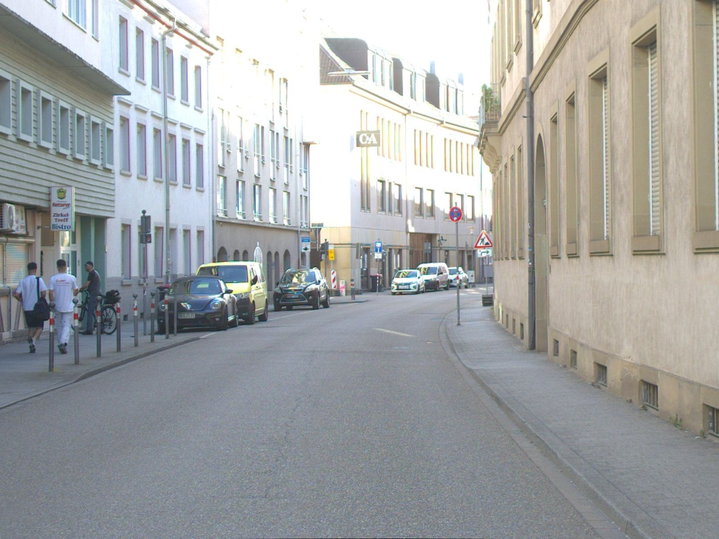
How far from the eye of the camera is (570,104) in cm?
2381

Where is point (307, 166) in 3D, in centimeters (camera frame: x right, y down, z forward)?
(-252, -498, 7506)

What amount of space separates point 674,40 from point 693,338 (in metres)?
2.87

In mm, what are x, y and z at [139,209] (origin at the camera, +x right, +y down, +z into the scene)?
(-6413, -1732, 44759)

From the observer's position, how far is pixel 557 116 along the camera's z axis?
26.6 metres

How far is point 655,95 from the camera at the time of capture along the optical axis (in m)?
16.3

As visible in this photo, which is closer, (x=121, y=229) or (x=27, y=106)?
(x=27, y=106)

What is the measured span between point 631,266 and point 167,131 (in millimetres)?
32734

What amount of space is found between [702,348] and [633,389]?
331 centimetres

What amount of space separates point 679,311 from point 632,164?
289 centimetres

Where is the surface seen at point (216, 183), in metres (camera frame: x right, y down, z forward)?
(-5.24, -3.13, 56.38)

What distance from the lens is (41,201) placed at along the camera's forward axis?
3241 centimetres

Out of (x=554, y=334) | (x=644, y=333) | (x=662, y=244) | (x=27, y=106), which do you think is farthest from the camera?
(x=27, y=106)

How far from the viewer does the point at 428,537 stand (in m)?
9.08

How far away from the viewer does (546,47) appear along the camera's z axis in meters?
28.8

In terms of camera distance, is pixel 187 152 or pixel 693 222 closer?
pixel 693 222

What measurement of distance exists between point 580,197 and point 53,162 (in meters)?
15.1

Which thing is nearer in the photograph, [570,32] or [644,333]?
[644,333]

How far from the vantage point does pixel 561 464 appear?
12723 millimetres

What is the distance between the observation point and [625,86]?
17.6 metres

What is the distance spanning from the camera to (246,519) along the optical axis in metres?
9.64

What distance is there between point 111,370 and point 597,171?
350 inches

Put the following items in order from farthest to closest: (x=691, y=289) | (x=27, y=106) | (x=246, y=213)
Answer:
1. (x=246, y=213)
2. (x=27, y=106)
3. (x=691, y=289)
